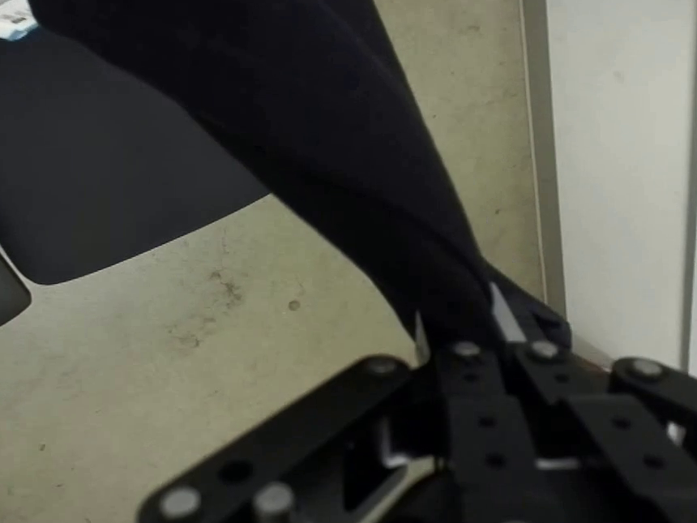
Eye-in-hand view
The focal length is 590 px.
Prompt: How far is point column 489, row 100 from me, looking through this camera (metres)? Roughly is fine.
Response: 2.0 m

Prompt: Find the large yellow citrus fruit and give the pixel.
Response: No large yellow citrus fruit in view, so I can't say.

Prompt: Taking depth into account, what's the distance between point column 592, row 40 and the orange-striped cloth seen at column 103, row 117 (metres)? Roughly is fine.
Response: This photo doesn't show any orange-striped cloth.

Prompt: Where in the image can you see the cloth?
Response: column 292, row 102

